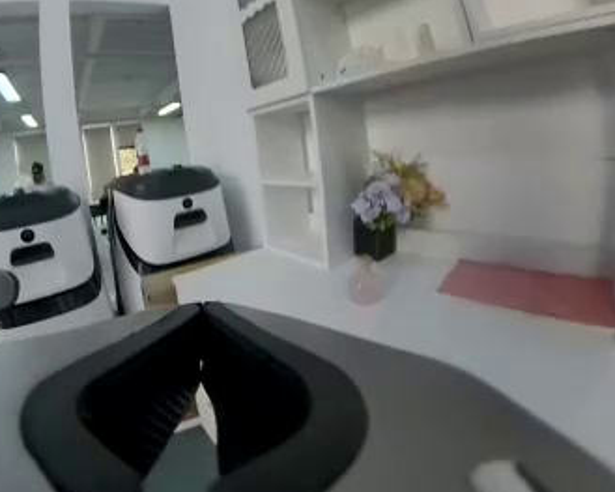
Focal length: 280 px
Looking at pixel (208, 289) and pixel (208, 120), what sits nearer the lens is pixel (208, 289).
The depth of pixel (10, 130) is 2172 millimetres.
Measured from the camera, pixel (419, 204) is 829 millimetres away.
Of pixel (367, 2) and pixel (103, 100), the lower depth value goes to pixel (367, 2).
